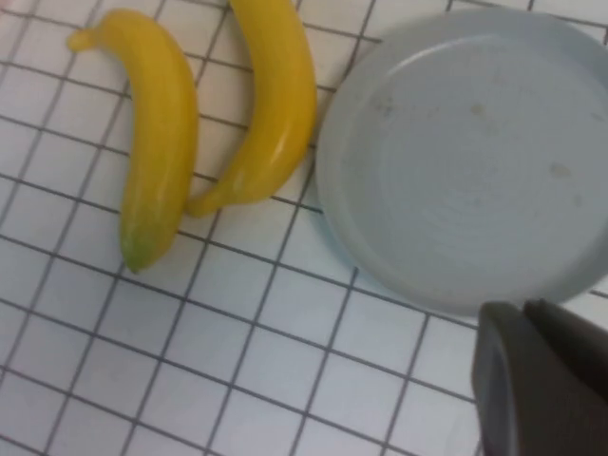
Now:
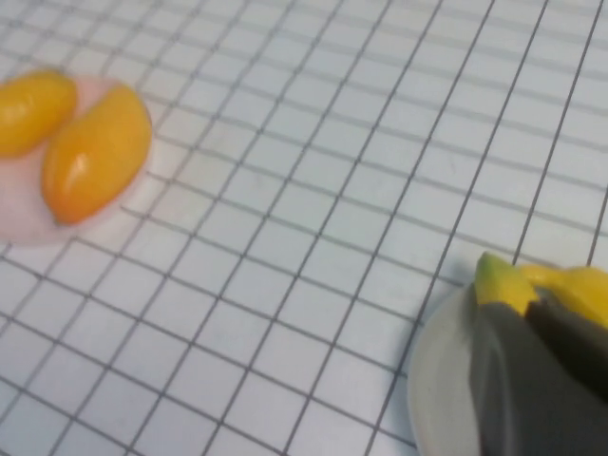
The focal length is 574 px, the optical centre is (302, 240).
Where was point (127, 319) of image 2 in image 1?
[25, 127]
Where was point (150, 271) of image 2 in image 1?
[37, 69]
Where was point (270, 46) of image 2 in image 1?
out of view
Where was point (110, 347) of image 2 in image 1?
[14, 159]
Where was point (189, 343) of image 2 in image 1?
[95, 145]
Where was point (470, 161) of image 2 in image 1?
out of view
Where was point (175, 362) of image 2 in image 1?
[84, 167]
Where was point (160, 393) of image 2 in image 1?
[75, 201]
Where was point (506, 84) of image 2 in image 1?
out of view
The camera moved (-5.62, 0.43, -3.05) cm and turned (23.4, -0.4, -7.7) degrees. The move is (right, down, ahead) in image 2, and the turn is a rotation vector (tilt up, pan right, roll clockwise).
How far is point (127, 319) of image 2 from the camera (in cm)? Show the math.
Same point in image 1: (25, 127)
Lens distortion: small
Without the rotation = (25, 127) rotated by (-23.4, 0.4, 7.7) degrees = (34, 328)
Shift in x = 34 - 127 = -93 px
Pixels from centre = 34 - 302 = -268 px
Depth = (focal length × move right - pixels from centre × move ahead) / shift = (574 × (-5.62) - (-268) × (-3.05)) / (-93) = (-3225.88 - 817.4) / (-93) = -4043.28 / (-93) = 43.5 cm
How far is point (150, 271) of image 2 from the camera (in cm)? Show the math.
Same point in image 1: (37, 69)
Lens distortion: small
Without the rotation = (37, 69) rotated by (-23.4, 0.4, 7.7) degrees = (63, 276)
Shift in x = 63 - 150 = -87 px
Pixels from centre = 63 - 302 = -239 px
Depth = (focal length × move right - pixels from centre × move ahead) / shift = (574 × (-5.62) - (-239) × (-3.05)) / (-87) = (-3225.88 - 728.95) / (-87) = -3954.83 / (-87) = 45.5 cm
